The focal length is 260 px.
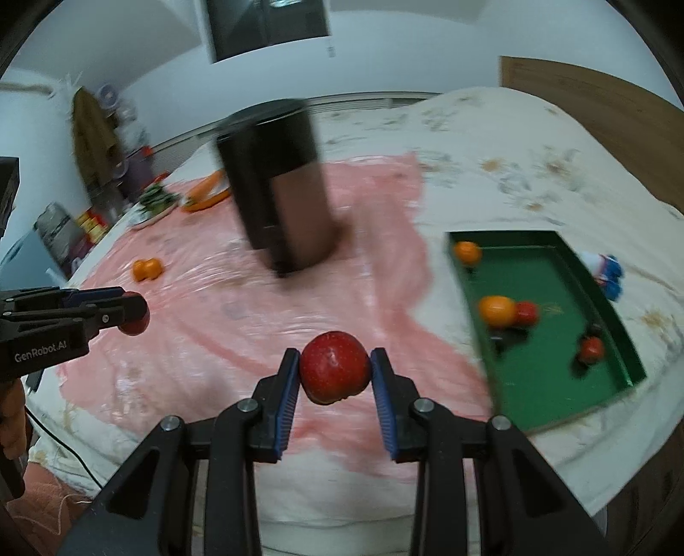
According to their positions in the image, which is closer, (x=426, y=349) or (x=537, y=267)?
(x=426, y=349)

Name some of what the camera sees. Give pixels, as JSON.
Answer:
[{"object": "green tray", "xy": [552, 384]}]

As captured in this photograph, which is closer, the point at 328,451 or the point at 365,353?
the point at 365,353

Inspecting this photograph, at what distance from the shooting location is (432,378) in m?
0.22

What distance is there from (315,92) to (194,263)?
187.6 centimetres

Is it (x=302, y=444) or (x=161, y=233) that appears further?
(x=161, y=233)

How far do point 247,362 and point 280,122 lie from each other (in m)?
0.26

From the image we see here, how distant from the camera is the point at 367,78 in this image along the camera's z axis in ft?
5.00

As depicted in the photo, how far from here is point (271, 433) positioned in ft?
0.21

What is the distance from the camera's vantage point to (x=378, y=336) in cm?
27.3

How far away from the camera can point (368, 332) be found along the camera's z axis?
278 mm

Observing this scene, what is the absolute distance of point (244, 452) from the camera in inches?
2.15

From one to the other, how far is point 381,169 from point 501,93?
0.77m

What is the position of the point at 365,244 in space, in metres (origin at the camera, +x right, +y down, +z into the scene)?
(0.044, -0.060, 0.375)

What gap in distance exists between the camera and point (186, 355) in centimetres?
26.8

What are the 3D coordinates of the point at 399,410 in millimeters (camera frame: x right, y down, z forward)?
(20, 39, 74)

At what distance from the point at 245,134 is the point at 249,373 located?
9.49 inches

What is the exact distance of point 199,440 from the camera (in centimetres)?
6.0
